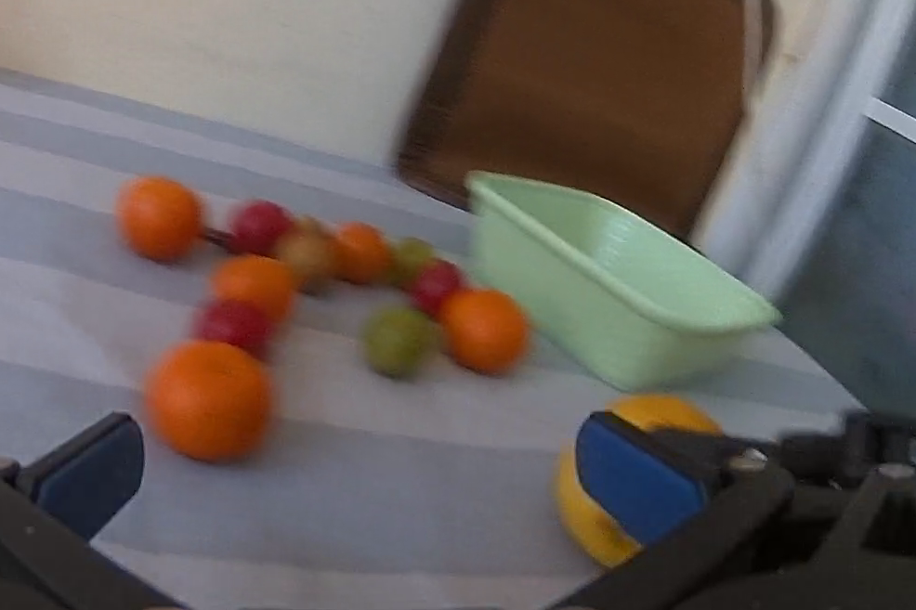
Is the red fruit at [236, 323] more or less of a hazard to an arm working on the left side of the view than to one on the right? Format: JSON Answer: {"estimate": "more"}
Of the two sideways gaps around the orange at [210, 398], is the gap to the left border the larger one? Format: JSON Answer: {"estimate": "no"}
